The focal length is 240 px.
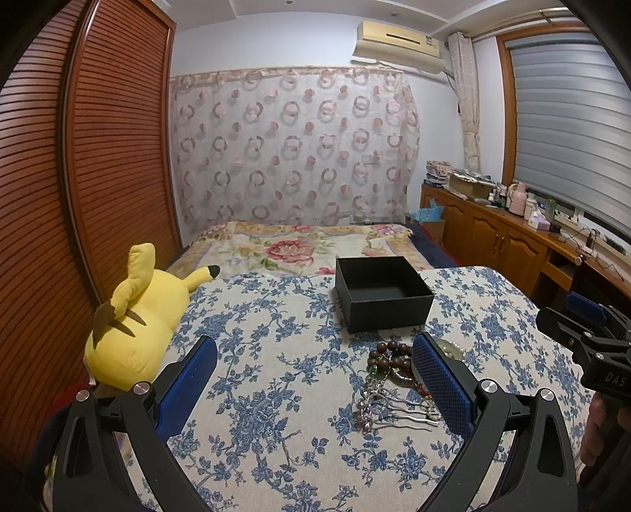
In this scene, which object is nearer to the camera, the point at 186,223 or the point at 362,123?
the point at 362,123

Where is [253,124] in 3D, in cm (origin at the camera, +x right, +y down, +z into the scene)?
(-53.9, -125.3, 181.3)

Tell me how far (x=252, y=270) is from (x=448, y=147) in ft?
7.46

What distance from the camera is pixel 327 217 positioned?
227.7 cm

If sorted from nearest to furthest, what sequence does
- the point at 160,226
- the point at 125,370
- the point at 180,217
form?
the point at 125,370
the point at 160,226
the point at 180,217

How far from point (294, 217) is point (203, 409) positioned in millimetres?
2121

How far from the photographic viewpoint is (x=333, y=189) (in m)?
2.16

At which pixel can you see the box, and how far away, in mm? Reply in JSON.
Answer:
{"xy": [383, 293], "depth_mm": 427}

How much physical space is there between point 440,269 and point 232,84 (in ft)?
7.28

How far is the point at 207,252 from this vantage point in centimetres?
117.0

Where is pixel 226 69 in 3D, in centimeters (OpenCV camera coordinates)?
(-79.8, -178.4, 152.6)

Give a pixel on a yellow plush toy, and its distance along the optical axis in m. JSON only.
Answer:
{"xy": [138, 327], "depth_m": 0.462}

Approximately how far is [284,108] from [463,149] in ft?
5.75

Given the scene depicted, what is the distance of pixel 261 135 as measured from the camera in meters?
1.87

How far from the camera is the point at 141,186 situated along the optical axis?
84.7cm

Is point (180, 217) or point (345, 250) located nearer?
point (345, 250)

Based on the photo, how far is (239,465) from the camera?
6.62 inches

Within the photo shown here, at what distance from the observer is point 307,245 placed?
52.75 inches

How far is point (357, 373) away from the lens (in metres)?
0.28
